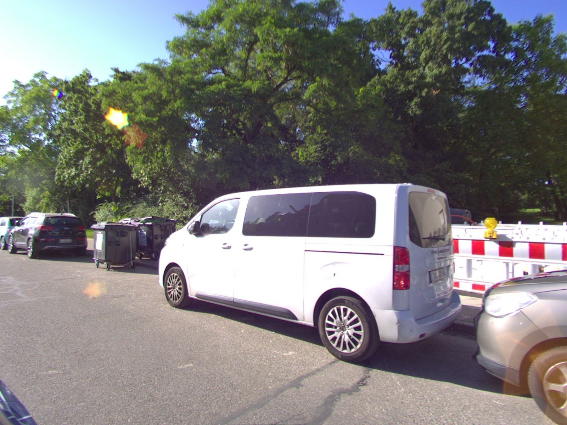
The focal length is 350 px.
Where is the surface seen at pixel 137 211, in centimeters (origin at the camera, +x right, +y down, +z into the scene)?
(-720, -5, 1726)

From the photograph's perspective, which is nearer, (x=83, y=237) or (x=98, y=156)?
(x=83, y=237)

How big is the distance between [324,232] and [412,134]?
19.8m

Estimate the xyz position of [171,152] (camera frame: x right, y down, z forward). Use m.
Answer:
(-3.88, -2.02, 12.16)

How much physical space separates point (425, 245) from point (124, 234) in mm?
8896

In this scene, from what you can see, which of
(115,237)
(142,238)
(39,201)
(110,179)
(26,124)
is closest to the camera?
(115,237)

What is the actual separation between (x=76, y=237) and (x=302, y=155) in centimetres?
1494

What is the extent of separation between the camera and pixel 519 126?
21411 mm

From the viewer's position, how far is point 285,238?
4.34 m

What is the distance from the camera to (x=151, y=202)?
57.9ft

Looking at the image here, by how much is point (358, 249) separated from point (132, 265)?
862 centimetres

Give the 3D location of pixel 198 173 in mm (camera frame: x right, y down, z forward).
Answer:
(-3075, -1391, 12734)

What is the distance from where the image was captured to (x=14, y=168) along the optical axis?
29.6 meters

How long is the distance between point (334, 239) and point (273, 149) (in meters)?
9.20

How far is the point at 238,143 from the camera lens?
13064 mm

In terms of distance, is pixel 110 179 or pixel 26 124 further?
pixel 26 124

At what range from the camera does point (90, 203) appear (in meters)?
26.7

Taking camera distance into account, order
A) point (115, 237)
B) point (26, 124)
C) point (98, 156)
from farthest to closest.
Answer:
point (26, 124) > point (98, 156) > point (115, 237)

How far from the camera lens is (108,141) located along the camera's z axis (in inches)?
758

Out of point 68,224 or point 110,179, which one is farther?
point 110,179

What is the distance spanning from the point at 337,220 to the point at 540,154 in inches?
935

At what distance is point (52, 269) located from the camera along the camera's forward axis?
9.92m

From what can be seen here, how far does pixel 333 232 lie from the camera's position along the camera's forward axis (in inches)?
152
